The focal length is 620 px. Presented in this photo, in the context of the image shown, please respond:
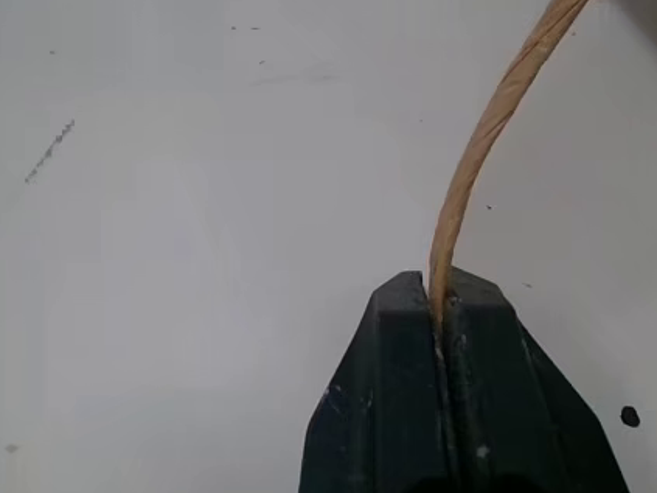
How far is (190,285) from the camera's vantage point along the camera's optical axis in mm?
113

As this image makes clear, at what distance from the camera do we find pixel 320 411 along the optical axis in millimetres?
72

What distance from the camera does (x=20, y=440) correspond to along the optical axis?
10.3 centimetres

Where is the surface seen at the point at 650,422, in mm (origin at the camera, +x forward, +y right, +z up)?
(97, 53, -29)

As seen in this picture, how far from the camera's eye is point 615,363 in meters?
0.10

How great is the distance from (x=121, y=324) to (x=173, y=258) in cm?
1.5

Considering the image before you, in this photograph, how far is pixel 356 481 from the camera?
0.06 m

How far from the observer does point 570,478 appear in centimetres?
6.0

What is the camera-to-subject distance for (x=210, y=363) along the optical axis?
10.6cm

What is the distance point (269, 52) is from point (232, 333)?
2.58 inches

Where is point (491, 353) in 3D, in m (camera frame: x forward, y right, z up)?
(0.070, 0.019, -0.012)

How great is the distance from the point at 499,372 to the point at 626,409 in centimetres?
4.6

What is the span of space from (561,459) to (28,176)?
0.11m

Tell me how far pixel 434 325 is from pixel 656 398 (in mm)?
49

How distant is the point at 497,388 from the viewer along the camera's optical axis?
0.07 meters

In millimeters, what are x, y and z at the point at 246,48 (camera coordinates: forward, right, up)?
(138, -18, 44)

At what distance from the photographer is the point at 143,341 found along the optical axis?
0.11 metres
